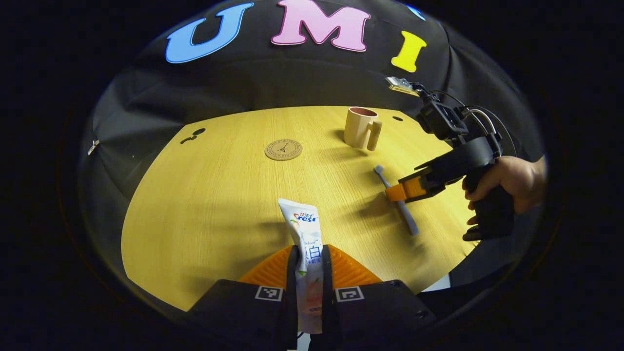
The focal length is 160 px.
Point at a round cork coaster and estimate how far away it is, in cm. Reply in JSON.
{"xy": [283, 149], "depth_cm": 36.1}
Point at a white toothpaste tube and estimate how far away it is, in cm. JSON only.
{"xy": [306, 243], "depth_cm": 12.8}
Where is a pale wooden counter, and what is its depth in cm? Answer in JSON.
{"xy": [204, 195], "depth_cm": 25.3}
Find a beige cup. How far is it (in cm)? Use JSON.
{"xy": [359, 127], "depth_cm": 33.5}
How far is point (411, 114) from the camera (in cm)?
66.9
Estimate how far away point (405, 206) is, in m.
0.242
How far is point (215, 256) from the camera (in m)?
0.173
